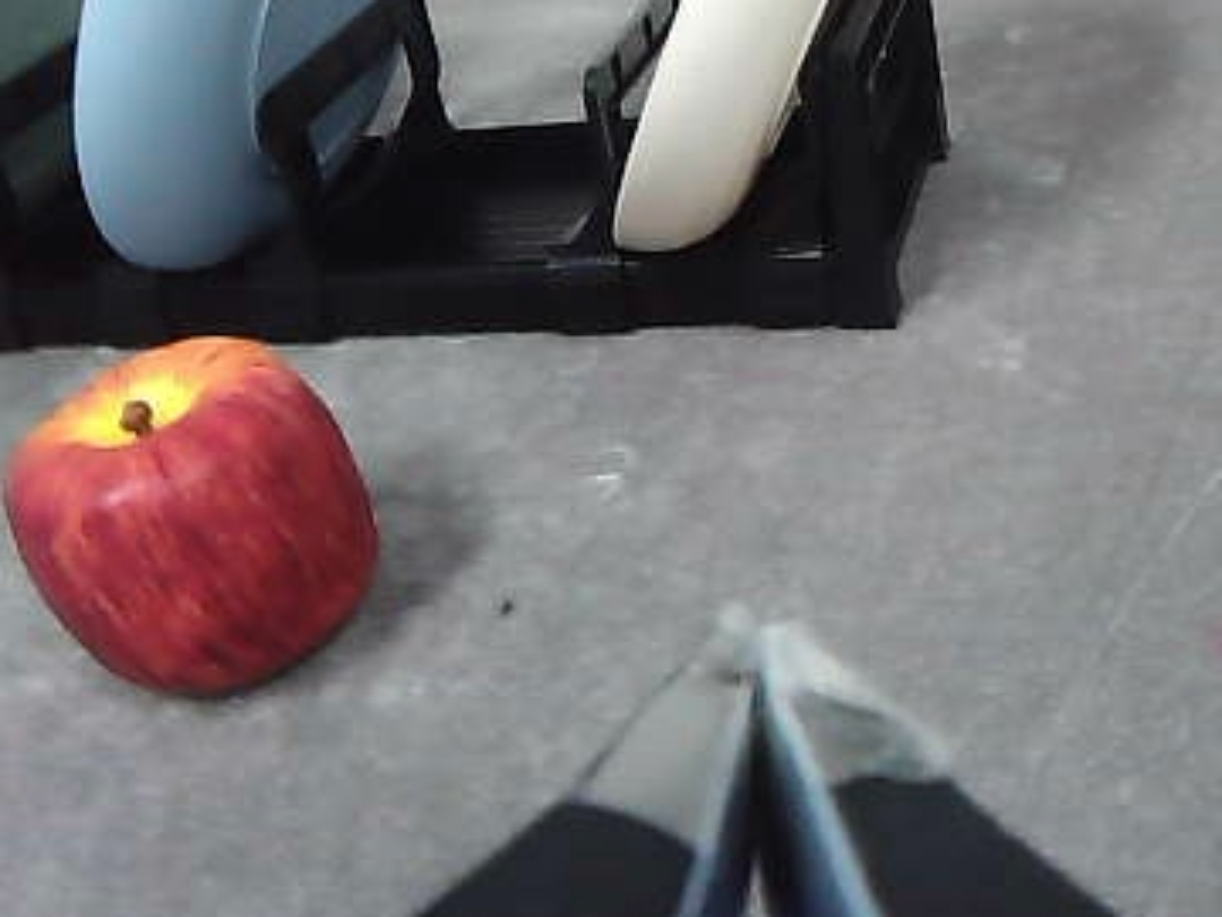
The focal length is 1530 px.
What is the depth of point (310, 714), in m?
0.330
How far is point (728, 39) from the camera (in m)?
0.367
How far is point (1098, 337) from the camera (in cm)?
39.8
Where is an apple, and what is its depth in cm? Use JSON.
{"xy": [195, 524], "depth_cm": 30.8}
